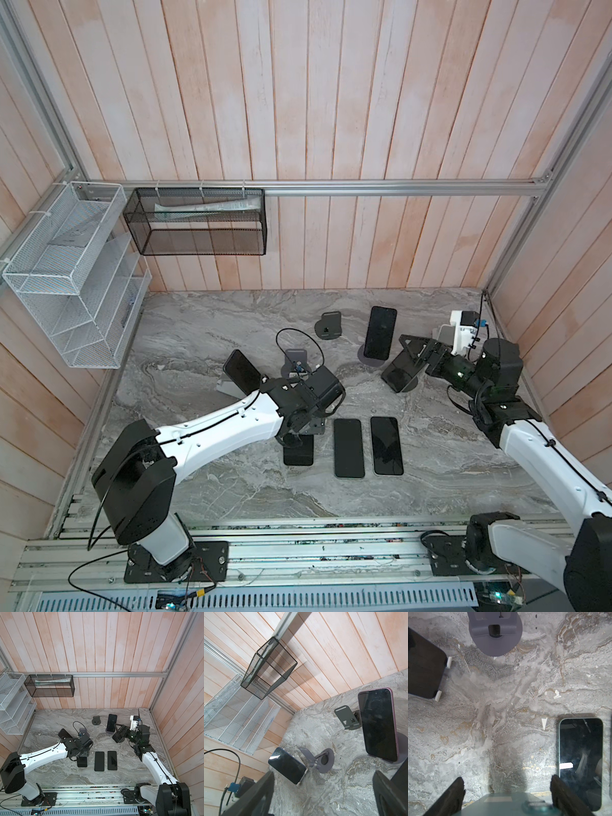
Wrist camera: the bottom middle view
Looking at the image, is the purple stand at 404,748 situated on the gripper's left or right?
right
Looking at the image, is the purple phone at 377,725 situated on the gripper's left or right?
right
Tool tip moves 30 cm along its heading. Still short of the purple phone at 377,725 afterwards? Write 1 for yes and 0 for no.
0
